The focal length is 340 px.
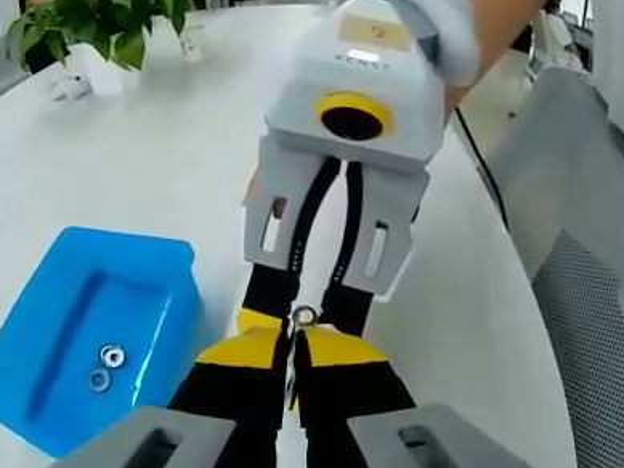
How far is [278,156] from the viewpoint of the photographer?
0.163 m

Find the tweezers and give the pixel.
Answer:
(291, 375)

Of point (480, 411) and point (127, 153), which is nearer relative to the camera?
point (480, 411)

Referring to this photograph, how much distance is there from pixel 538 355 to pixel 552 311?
0.067 metres

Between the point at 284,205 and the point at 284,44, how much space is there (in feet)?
2.648

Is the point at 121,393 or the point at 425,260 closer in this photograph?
the point at 121,393

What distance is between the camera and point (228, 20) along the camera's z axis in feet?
3.739

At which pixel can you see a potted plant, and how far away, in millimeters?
(108, 7), 392 millimeters

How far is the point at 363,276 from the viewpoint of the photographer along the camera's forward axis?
0.154 m

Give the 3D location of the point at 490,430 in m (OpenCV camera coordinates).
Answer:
(0.118, 0.136, 0.177)

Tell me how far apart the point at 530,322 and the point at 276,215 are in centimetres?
22.7

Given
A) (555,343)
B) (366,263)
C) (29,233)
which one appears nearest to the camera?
(366,263)

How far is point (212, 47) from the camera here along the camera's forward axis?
2.609 ft

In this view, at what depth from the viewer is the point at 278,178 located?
0.535ft

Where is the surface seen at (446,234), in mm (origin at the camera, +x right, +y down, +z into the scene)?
(128, 4, 307)

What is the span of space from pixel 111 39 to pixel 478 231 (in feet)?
2.012

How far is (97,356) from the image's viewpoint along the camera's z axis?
0.668ft

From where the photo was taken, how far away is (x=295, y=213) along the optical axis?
0.161 m

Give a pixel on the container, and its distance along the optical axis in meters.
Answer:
(28, 343), 0.172 meters

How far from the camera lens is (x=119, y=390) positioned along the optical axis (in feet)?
0.618
